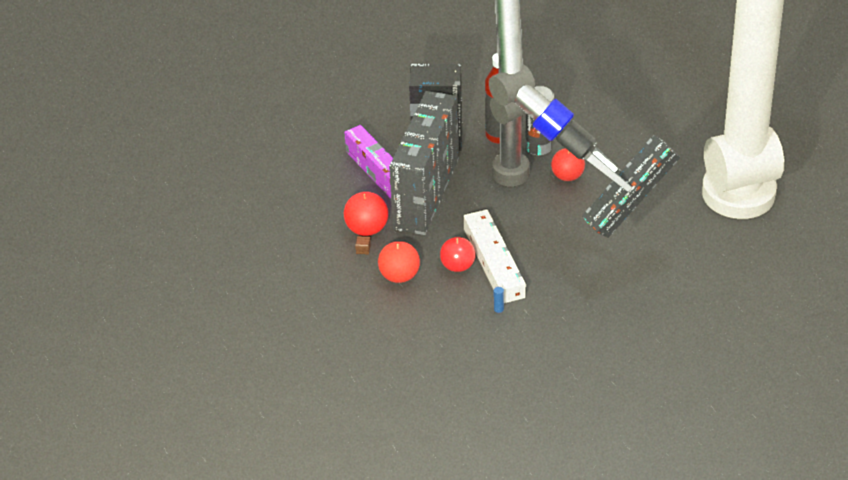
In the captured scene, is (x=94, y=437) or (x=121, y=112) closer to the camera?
(x=94, y=437)

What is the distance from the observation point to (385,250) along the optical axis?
8.969ft

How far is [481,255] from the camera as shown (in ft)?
9.09

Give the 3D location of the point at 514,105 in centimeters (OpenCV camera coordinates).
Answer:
(16.4, -24.3, 281.1)

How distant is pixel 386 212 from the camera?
2.83 meters

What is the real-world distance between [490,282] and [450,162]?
0.970 ft

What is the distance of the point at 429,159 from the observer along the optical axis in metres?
2.77

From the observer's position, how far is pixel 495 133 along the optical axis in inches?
118.54

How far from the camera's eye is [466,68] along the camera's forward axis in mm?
3201

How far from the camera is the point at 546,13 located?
3330 millimetres

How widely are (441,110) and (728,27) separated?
76.5 centimetres

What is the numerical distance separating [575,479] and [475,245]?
0.53 m

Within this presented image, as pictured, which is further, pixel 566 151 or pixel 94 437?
pixel 566 151

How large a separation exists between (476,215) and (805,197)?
2.025ft

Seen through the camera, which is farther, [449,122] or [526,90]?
[449,122]

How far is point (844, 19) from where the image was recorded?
3279 mm

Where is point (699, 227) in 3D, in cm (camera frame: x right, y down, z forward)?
(50.4, -2.3, 283.8)
